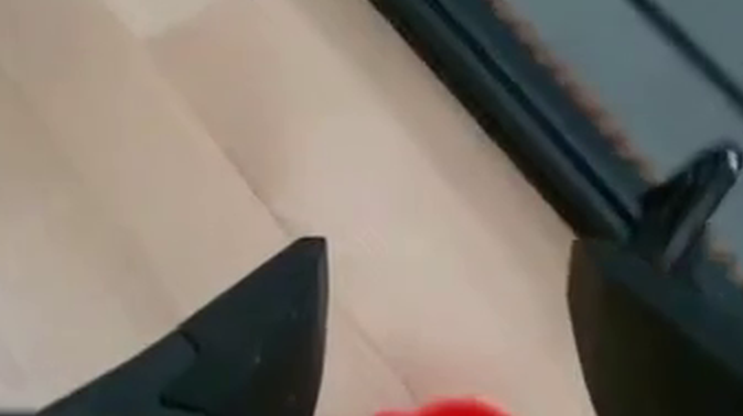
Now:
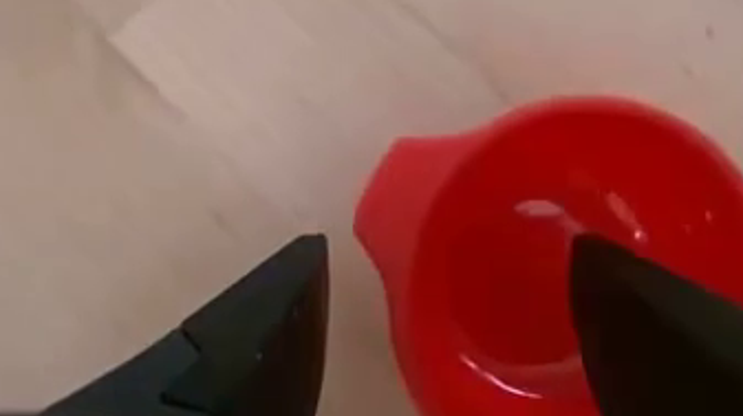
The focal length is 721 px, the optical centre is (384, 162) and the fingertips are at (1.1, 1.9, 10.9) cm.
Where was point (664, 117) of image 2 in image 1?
[501, 415]
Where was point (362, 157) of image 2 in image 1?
out of view
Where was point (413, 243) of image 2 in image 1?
out of view
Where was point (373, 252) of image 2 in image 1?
out of view
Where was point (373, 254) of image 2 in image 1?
out of view
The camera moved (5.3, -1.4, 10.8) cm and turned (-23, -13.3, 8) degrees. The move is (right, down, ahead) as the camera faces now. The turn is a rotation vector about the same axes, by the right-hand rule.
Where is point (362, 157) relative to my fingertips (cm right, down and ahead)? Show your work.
In image 1: out of view, so can't triangulate
Depth ~ 13.5 cm
Right of the camera = (x - centre x) * depth / focal length = (362 - 384) * 13.5 / 721 = -0.4 cm
Down from the camera = (y - centre y) * depth / focal length = (157 - 162) * 13.5 / 721 = -0.1 cm
From the fingertips = (right, down, depth) - fingertips = (-0.4, -0.1, 13.5) - (1.1, 1.9, 10.9) = (-1.5, -2.0, 2.6) cm
Between the fingers? no
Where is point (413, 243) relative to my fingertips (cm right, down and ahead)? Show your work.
In image 1: out of view, so can't triangulate
Depth ~ 11.9 cm
Right of the camera = (x - centre x) * depth / focal length = (413 - 384) * 11.9 / 721 = 0.5 cm
Down from the camera = (y - centre y) * depth / focal length = (243 - 162) * 11.9 / 721 = 1.3 cm
From the fingertips = (right, down, depth) - fingertips = (0.5, 1.3, 11.9) - (1.1, 1.9, 10.9) = (-0.6, -0.6, 1.0) cm
Between the fingers? maybe
